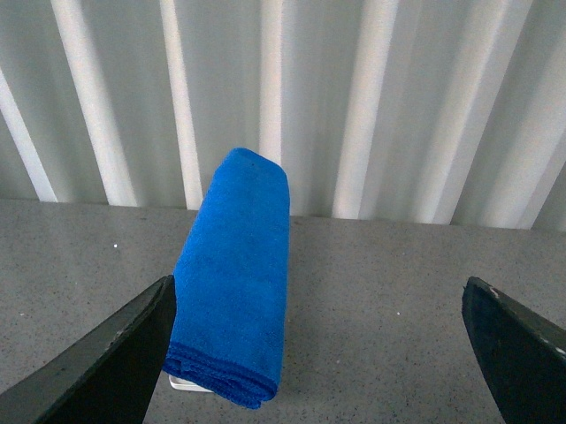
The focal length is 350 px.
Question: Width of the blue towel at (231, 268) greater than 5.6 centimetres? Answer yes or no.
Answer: Yes

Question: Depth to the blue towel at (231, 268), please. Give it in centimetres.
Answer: 32.9 centimetres

